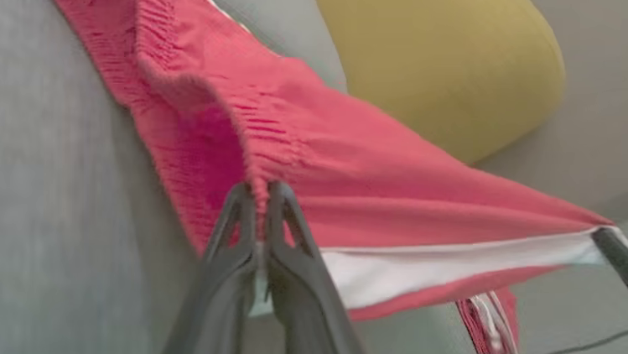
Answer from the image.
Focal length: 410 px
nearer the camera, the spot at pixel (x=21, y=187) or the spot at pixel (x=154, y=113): The spot at pixel (x=21, y=187).
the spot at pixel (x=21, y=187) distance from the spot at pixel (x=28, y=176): 0.5 cm.
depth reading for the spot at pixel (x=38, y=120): 13.5 cm.
